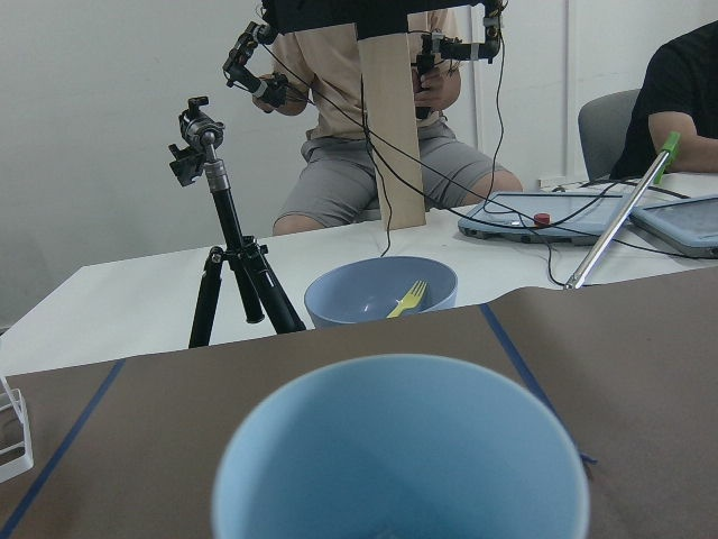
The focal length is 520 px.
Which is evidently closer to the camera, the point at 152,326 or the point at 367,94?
the point at 152,326

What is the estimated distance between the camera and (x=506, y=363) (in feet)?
1.506

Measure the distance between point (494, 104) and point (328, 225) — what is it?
4.470 feet

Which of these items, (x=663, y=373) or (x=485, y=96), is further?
(x=485, y=96)

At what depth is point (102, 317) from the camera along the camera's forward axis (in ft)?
3.065

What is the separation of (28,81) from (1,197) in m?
0.521

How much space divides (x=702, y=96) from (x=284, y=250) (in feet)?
3.563

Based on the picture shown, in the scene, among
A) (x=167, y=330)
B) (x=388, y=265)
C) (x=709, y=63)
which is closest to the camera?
(x=388, y=265)

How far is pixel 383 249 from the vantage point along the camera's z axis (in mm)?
1037

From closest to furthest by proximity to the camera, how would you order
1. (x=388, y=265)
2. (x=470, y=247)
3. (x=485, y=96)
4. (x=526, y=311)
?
(x=526, y=311)
(x=388, y=265)
(x=470, y=247)
(x=485, y=96)

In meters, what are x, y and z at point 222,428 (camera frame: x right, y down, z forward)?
(-0.114, 0.129, 0.433)

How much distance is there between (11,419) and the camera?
484mm

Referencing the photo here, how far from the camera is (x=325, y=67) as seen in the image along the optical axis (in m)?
1.387

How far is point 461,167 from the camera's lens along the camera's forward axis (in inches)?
51.83

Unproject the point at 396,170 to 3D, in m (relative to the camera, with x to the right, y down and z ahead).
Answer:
(0.077, -0.214, 1.089)

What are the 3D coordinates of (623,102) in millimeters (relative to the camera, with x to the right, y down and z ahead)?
(806, -519, 1593)

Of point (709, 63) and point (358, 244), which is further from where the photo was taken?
point (709, 63)

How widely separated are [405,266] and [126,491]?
45.5 centimetres

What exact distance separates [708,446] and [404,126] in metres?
0.841

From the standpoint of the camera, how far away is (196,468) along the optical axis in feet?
1.293

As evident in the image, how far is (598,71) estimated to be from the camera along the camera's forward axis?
7.606 feet

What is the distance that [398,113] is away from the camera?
1.054 metres

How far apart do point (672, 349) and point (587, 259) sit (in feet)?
1.197
